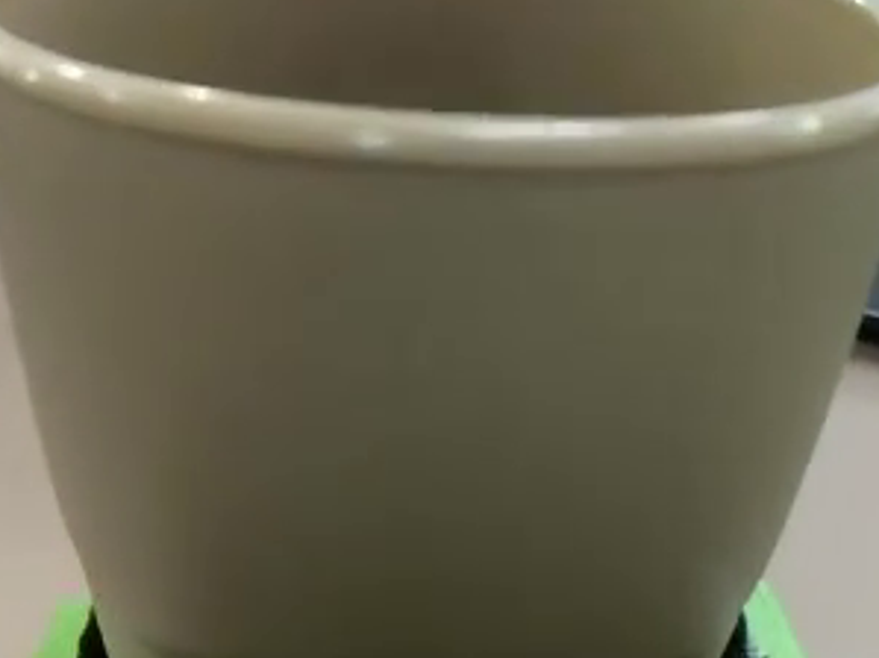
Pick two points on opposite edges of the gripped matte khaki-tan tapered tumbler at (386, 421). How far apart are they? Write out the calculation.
True size ≈ 6.3 cm
Endpoints: (39, 421), (821, 421)
Apparent size = 821 - 39 = 782 px
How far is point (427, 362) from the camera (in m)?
0.064
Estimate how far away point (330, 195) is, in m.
0.059
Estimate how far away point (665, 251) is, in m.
0.062
